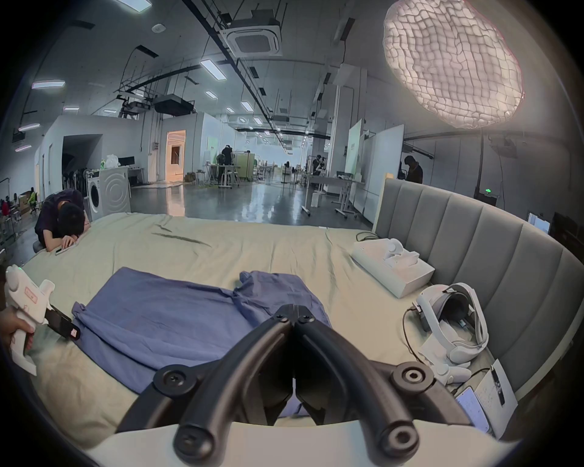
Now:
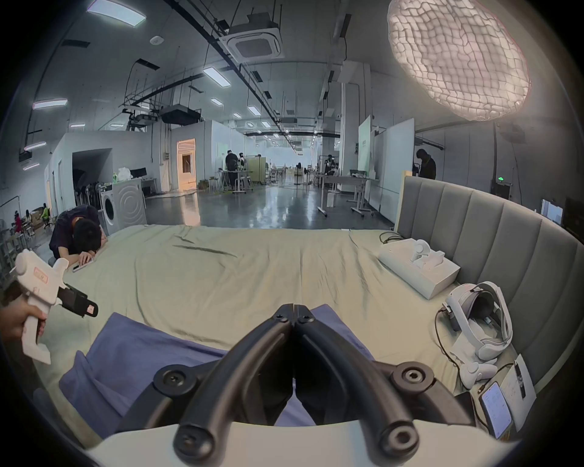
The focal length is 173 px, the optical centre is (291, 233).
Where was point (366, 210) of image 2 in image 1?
[350, 212]
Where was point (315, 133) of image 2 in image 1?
[306, 133]
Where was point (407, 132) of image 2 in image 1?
[395, 138]
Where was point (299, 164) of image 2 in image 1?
[287, 163]
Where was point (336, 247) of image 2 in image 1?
[310, 243]
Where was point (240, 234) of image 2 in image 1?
[218, 226]
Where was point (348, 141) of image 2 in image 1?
[338, 144]
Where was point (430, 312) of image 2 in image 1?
[399, 310]
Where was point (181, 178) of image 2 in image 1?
[168, 169]
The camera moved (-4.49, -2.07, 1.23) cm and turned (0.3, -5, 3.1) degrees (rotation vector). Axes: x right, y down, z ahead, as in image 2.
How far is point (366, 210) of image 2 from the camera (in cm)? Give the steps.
In image 1: (350, 212)
Lens distortion: small
With the camera's turn undone = (350, 212) rotated by (-0.3, 5, -3.1) degrees = (366, 209)
Disparity in y = 209 - 210 = -1 px, too small to triangulate
Estimated depth ≈ 350.0 cm
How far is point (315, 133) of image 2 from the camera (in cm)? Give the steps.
In image 1: (306, 133)
Lens distortion: too large to triangulate
Estimated depth ≈ 620.3 cm
